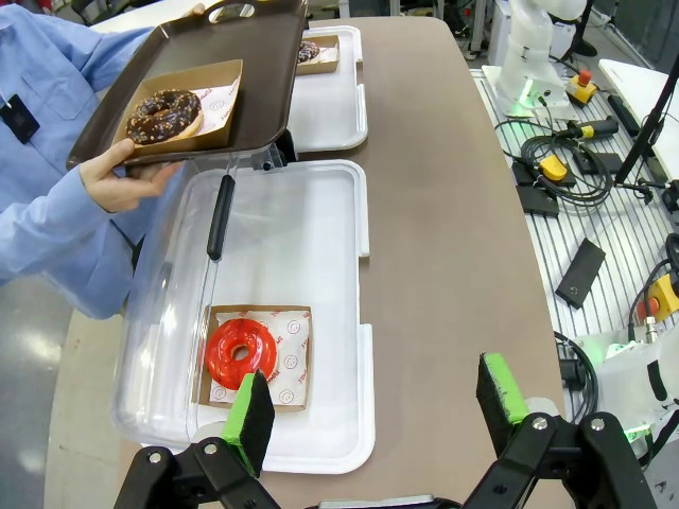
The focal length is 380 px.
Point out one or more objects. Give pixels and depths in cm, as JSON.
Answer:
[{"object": "red donut", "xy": [241, 353], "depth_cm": 46.3}]

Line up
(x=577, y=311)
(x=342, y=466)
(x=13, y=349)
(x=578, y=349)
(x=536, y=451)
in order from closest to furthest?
(x=536, y=451) < (x=342, y=466) < (x=578, y=349) < (x=577, y=311) < (x=13, y=349)

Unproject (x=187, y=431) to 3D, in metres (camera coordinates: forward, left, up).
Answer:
(0.423, 0.189, -0.213)

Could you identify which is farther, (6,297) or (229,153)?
(6,297)

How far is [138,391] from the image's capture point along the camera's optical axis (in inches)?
17.81

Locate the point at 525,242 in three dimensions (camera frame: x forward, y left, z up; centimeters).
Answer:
(53.4, -28.1, 2.7)

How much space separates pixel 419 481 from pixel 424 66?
31.27 inches

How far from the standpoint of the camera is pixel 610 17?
2.388m

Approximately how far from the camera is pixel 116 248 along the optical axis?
56.1cm

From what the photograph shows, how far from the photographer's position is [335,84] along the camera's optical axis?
29.34 inches

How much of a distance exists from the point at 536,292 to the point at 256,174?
47.2 centimetres

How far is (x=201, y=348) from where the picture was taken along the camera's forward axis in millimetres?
476

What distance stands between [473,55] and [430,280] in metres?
2.333

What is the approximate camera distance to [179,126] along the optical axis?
15.53 inches

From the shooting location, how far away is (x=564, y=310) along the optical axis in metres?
0.620

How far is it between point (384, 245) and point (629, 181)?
69.6 cm

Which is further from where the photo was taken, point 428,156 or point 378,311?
point 428,156

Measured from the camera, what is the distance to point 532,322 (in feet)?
1.551
